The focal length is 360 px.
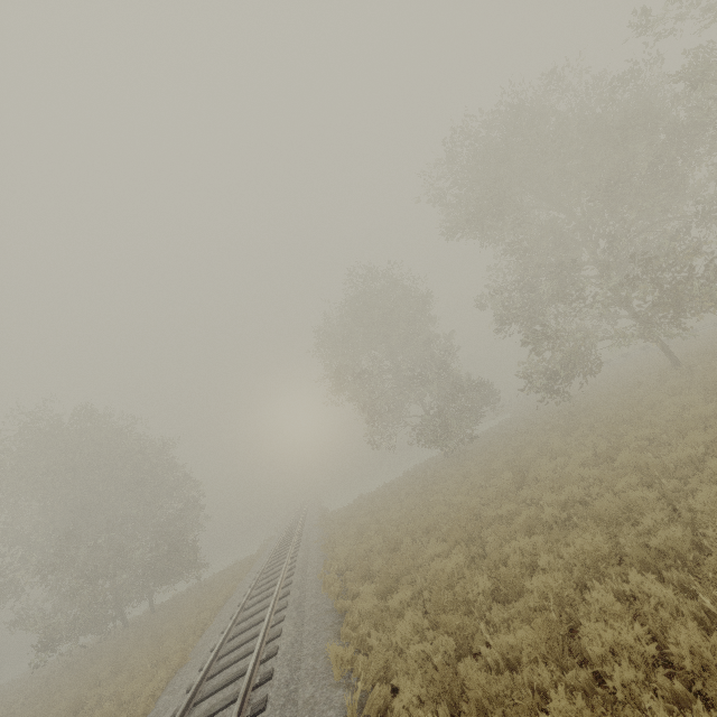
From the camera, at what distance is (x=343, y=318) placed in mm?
33000

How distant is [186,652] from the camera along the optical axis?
42.9ft

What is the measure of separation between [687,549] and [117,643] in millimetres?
29650

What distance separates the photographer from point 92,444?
28.7m

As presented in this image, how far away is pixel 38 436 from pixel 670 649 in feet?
108

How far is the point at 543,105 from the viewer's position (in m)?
19.5

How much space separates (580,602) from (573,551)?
1.22 metres

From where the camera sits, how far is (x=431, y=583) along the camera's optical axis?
916 centimetres

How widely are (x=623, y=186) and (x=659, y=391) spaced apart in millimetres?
9242

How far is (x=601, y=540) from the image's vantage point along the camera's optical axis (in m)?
6.57

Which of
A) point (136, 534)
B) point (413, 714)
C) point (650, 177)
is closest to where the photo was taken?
point (413, 714)

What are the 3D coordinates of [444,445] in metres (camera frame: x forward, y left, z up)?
(24.03, -5.74, -5.82)

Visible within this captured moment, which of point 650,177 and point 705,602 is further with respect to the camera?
point 650,177

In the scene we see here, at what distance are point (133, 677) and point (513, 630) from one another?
622 inches

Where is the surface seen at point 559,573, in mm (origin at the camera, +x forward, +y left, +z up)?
(6391, -3585, -3824)

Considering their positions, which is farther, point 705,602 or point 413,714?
point 413,714

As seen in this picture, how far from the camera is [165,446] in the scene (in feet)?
99.0

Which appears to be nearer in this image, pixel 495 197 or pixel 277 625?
pixel 277 625

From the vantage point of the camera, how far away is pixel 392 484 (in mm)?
31156

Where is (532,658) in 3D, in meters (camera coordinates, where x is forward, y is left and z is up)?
(4.86, -2.36, -4.06)

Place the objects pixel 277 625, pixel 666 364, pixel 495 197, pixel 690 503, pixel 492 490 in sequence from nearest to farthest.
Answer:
1. pixel 690 503
2. pixel 277 625
3. pixel 492 490
4. pixel 495 197
5. pixel 666 364

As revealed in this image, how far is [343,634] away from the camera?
812 cm

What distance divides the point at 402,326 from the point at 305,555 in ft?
55.2
